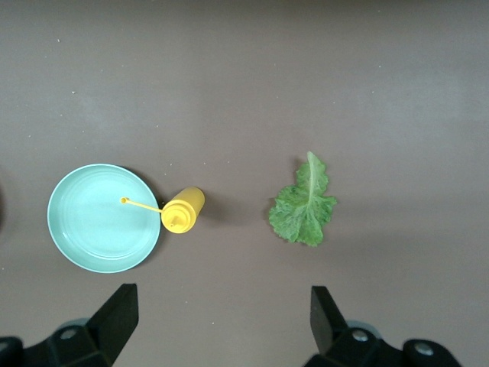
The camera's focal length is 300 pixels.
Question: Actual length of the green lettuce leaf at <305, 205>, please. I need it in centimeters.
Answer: 15.2

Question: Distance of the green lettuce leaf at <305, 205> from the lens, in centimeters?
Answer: 53.0

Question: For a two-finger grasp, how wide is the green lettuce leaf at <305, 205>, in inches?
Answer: 4.0

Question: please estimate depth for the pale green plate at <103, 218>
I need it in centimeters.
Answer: 53.9

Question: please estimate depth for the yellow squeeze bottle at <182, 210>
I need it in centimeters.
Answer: 39.6

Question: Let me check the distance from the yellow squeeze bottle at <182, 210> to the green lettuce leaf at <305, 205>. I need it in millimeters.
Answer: 233

